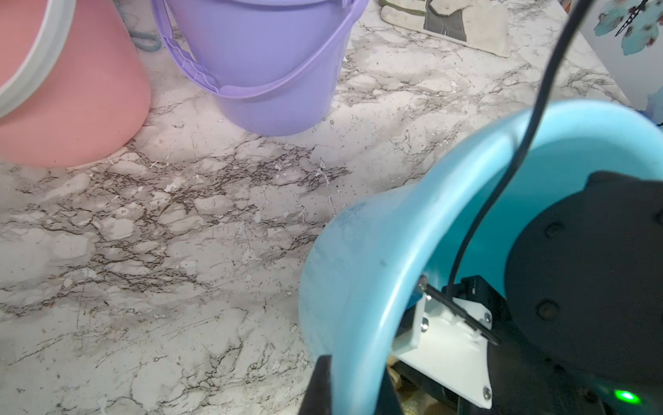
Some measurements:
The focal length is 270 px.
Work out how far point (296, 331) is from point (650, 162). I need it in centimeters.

approx. 26.6 cm

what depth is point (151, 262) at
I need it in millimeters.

approx. 274 mm

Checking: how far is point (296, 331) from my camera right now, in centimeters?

approx. 26.6 cm

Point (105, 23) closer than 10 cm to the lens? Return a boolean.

false

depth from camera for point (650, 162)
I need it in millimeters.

approx. 103 mm

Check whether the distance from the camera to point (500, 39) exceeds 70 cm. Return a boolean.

false

